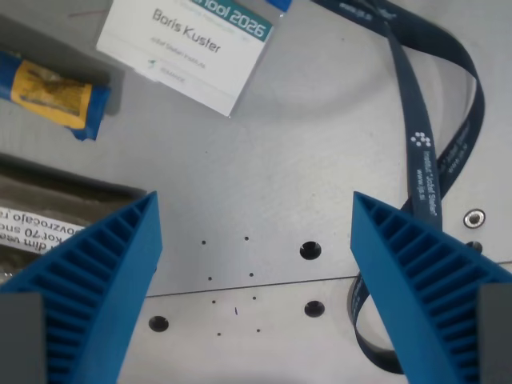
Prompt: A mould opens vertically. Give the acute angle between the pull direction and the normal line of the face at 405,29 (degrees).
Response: 9

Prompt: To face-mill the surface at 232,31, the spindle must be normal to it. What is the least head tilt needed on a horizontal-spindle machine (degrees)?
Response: 90

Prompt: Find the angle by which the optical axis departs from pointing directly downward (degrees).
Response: 24

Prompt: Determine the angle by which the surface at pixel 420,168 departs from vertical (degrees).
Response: 57

